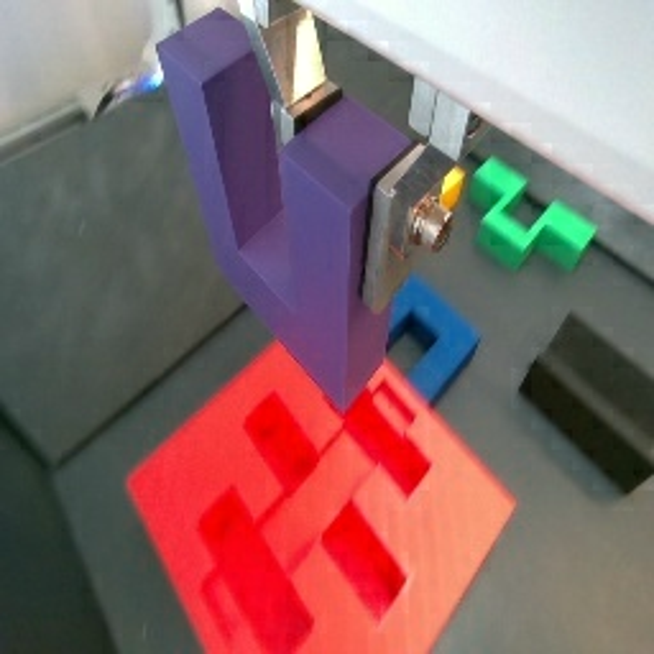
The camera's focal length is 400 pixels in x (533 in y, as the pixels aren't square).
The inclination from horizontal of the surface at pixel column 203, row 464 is 1°.
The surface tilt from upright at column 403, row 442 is 15°.
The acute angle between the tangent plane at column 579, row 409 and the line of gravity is 1°.
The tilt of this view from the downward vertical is 39°.
